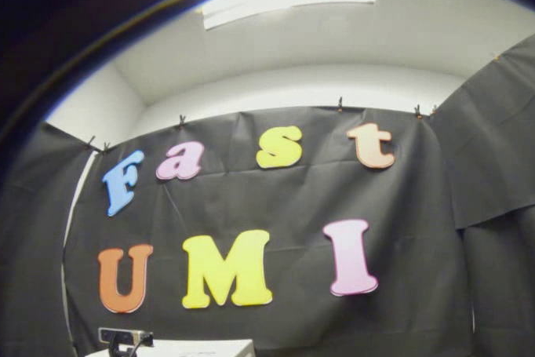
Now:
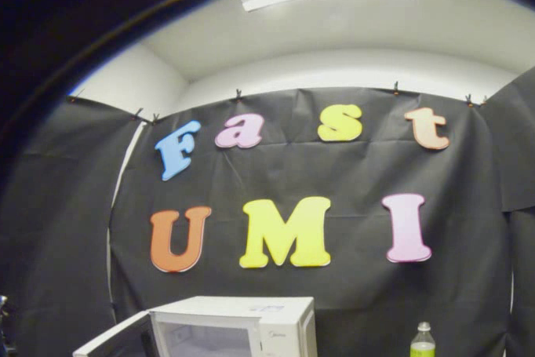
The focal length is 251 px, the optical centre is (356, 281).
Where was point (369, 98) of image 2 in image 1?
[312, 117]
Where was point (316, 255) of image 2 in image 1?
[257, 293]
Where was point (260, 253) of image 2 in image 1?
[202, 293]
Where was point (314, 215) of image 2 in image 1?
[253, 250]
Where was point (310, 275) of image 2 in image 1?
[252, 314]
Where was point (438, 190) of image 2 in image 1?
[383, 212]
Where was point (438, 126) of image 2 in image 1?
[382, 143]
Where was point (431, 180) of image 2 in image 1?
[376, 202]
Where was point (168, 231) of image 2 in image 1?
[114, 271]
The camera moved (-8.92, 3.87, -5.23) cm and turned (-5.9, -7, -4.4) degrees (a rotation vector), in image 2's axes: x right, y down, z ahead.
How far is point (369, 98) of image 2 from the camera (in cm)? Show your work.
Same point in image 1: (312, 117)
Lens distortion: too large to triangulate
Depth ≈ 83.9 cm
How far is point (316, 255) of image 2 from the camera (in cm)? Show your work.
Same point in image 1: (257, 293)
Lens distortion: too large to triangulate
Depth ≈ 85.9 cm
